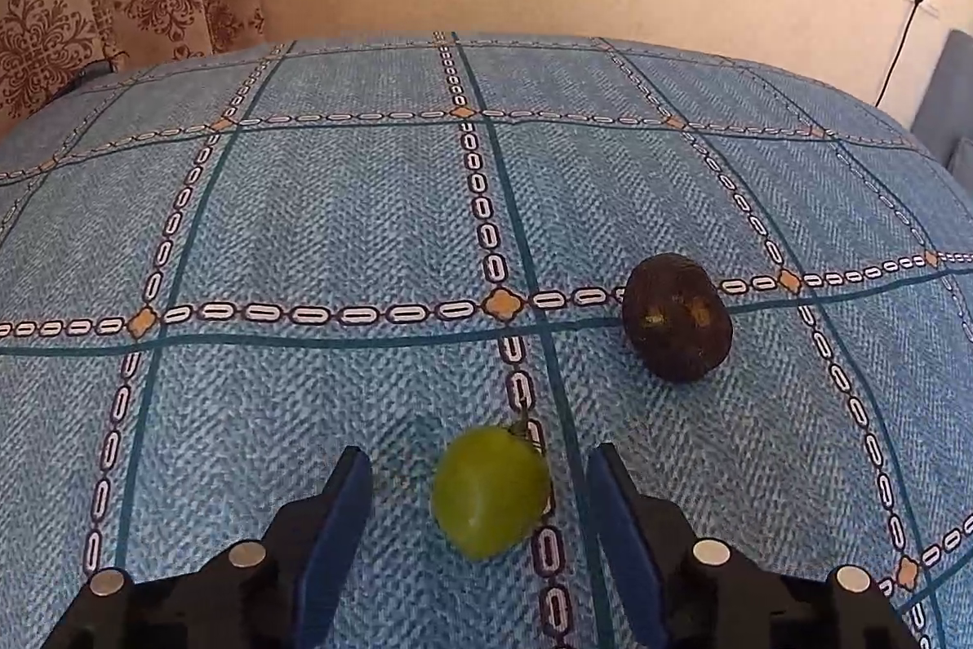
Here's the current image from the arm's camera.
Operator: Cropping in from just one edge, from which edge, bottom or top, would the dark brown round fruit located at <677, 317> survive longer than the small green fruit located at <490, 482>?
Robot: Bottom
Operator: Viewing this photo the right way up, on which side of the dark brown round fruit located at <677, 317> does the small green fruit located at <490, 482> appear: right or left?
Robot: Left
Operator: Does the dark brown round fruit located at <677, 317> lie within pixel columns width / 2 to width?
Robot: Yes
